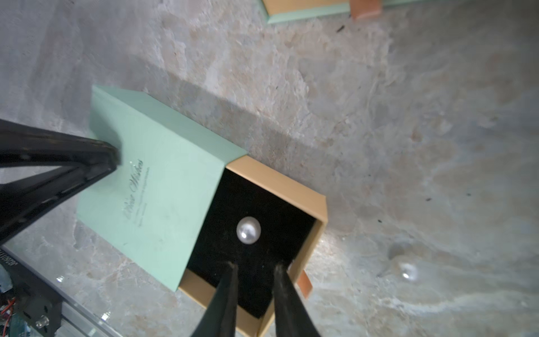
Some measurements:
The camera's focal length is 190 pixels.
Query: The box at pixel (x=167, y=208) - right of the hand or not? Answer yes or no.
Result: no
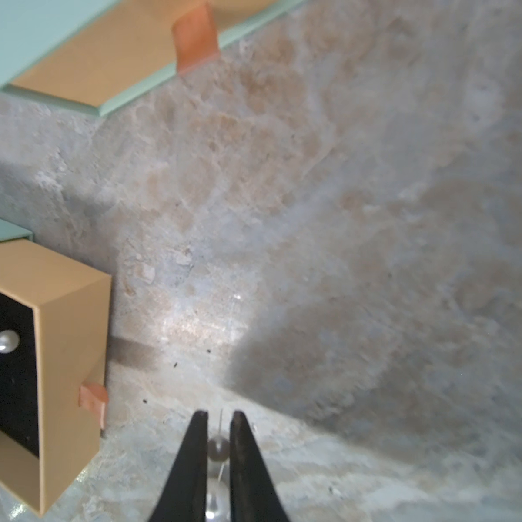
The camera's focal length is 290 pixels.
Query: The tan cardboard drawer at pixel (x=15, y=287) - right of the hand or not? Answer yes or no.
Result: no
